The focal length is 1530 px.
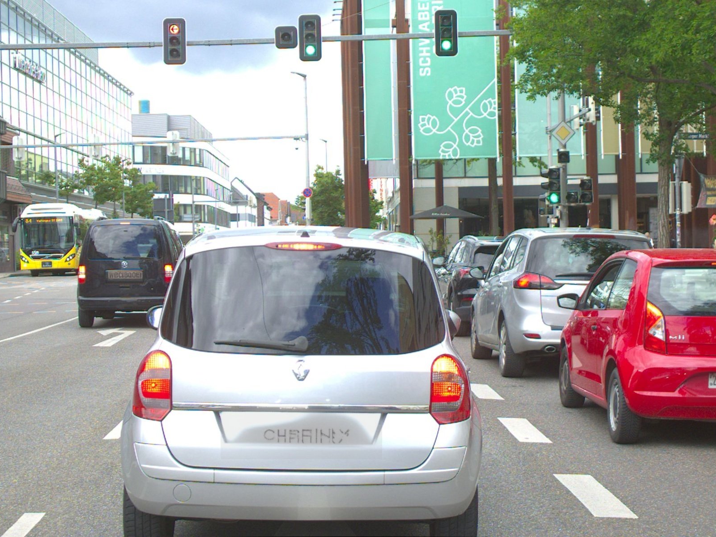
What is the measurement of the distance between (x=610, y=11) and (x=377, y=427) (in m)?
20.5

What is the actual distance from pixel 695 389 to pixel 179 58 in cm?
2496

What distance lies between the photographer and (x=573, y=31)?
2593 cm

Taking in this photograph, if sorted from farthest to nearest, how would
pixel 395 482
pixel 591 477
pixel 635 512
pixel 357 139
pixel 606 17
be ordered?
pixel 357 139, pixel 606 17, pixel 591 477, pixel 635 512, pixel 395 482

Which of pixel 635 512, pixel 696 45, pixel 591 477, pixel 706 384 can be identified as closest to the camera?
pixel 635 512

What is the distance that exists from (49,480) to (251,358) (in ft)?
10.9

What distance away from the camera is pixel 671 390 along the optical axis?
1100 centimetres

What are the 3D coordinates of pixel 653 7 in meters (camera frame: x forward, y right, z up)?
(23.75, 4.57, 4.01)

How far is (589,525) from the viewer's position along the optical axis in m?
8.30

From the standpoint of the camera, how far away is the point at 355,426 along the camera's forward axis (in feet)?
22.0

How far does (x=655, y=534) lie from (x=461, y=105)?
57375 mm

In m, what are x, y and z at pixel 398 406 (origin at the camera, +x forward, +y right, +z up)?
(6.71, 0.18, -0.60)

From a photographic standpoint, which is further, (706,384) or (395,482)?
(706,384)

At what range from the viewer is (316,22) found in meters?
34.4

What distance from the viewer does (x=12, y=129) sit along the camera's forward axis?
244 feet

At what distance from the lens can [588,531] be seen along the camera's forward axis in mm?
8130

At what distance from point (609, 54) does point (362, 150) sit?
45836 millimetres

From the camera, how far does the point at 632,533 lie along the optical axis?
808 cm

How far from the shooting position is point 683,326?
11062 millimetres

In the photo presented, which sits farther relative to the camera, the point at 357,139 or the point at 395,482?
the point at 357,139

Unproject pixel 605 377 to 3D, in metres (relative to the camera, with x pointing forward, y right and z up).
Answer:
(12.38, 1.99, -0.88)

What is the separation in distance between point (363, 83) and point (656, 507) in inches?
2462

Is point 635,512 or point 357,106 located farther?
point 357,106
